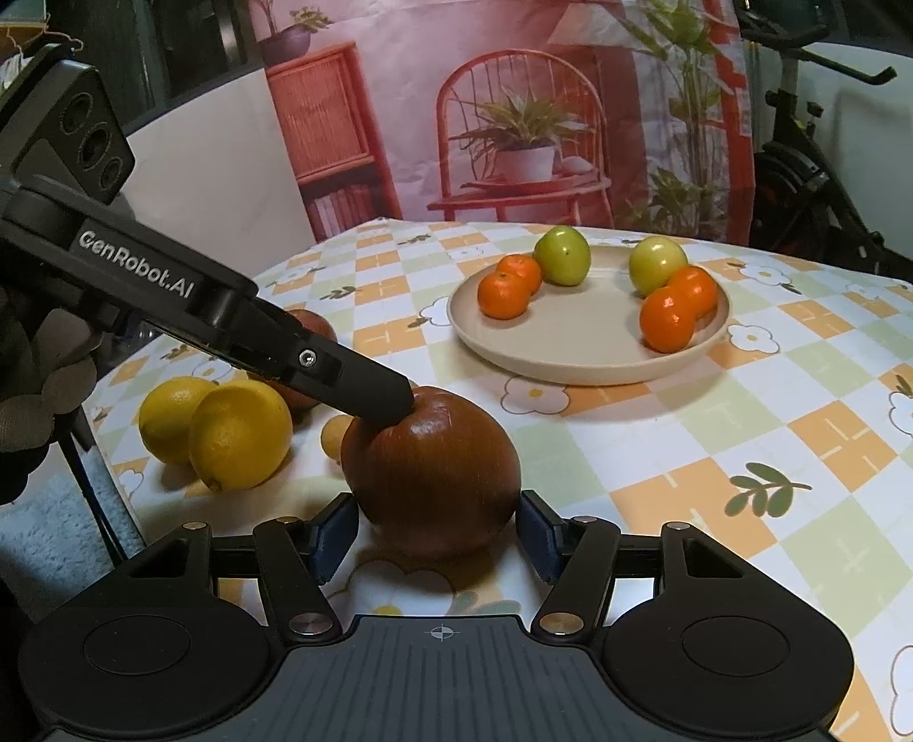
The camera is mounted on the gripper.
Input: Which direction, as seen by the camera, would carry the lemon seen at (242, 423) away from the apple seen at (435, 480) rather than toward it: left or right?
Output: left
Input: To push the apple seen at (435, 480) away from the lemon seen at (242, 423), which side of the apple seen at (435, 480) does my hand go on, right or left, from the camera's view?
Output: left
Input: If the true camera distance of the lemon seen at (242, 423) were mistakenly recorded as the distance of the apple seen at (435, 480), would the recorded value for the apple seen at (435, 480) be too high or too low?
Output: too high
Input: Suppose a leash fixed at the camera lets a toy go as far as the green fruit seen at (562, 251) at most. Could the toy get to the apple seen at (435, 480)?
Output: yes
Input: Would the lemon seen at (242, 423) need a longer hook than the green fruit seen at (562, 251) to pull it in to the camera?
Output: no
